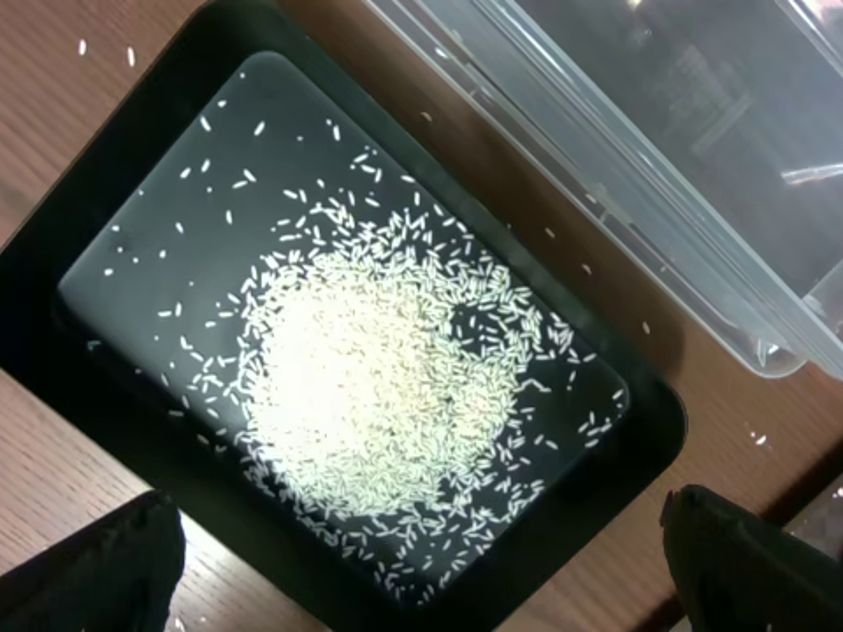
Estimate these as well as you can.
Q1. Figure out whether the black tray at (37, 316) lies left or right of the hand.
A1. Left.

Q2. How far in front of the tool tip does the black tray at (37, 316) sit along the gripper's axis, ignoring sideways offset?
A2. 165mm in the pointing direction.

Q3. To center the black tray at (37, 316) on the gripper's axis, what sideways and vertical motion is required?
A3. Move the gripper 177mm to the left and 43mm down.

